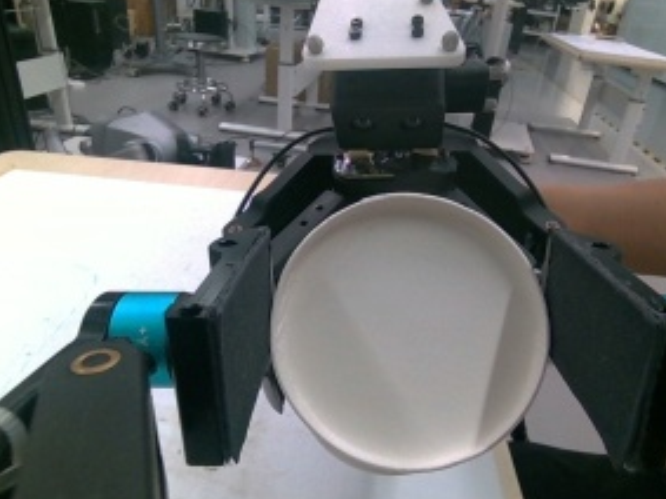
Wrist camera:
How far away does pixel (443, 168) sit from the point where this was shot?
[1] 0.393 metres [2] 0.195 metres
2
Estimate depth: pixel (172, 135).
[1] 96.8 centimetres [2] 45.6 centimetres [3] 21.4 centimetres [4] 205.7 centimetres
4
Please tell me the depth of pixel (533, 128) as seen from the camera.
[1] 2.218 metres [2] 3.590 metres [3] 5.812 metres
2
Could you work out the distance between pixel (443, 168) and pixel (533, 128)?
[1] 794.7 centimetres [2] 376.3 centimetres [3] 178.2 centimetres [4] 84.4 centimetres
2
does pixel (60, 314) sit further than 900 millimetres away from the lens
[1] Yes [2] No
2
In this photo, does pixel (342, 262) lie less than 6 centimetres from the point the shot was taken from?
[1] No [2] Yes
1
